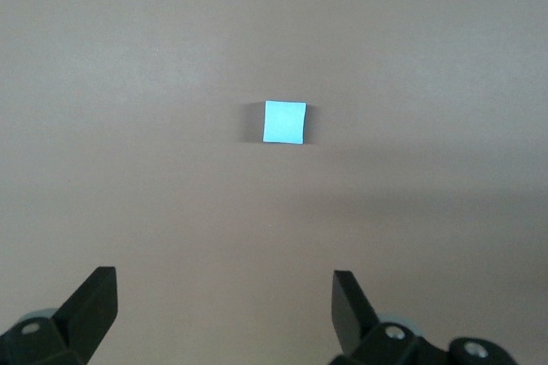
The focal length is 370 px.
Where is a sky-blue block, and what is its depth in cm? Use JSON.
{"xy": [284, 115], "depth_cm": 54.8}
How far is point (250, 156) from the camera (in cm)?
61.7
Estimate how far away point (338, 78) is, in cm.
59.8
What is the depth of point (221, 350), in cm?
66.1
